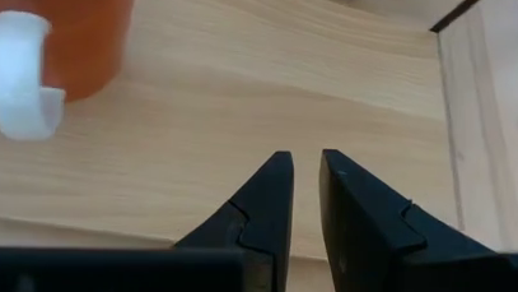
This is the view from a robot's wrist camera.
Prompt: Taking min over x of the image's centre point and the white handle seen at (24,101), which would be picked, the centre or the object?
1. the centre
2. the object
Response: 2.

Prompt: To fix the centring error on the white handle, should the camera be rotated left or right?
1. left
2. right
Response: 1.

